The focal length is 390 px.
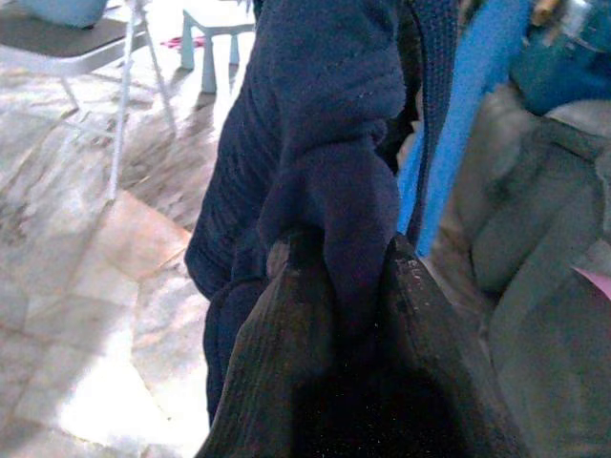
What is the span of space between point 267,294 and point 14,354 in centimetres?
99.7

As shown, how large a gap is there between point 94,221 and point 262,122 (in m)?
1.130

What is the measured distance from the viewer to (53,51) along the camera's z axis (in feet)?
3.002

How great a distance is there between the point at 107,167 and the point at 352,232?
53.76 inches

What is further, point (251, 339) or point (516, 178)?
point (516, 178)

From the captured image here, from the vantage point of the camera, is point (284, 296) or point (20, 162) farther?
point (20, 162)

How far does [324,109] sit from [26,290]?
1078 millimetres

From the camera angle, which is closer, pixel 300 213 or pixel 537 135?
pixel 300 213

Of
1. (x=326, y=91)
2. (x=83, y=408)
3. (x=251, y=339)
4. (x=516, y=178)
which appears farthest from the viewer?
(x=516, y=178)

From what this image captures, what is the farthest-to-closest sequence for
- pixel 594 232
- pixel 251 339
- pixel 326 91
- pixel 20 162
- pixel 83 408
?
1. pixel 20 162
2. pixel 83 408
3. pixel 594 232
4. pixel 326 91
5. pixel 251 339

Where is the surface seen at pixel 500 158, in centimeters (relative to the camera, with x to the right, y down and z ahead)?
(48.5, -16.1, 96.8)

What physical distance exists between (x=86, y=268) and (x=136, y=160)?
0.464m

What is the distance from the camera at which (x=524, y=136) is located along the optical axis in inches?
35.77

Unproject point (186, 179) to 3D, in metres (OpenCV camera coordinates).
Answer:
(-0.396, -0.141, 1.261)

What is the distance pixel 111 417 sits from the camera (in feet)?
2.459

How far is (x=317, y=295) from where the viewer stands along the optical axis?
0.065m

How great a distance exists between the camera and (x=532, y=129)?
0.898 metres

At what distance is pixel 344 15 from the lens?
0.276ft

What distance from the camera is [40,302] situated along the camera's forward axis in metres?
0.890

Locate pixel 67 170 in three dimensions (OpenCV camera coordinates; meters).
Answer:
(-0.760, -0.166, 1.213)

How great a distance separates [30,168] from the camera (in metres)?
1.196

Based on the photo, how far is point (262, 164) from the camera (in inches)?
4.81

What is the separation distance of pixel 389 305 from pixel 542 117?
3.170ft
